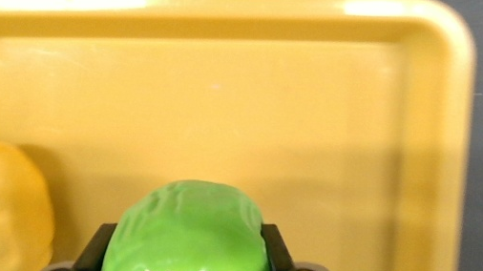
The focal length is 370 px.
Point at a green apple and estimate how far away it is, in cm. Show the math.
Location: (185, 262)
Opposite edges: (103, 261), (270, 261)
Size in pixels = 270 - 103 = 167 px
Actual size ≈ 5.8 cm
Depth = focal length · actual size / size in pixels = 370 · 5.8 / 167 = 12.9 cm
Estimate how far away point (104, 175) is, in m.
0.25
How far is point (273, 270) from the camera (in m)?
0.12
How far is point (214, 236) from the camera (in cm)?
13.2
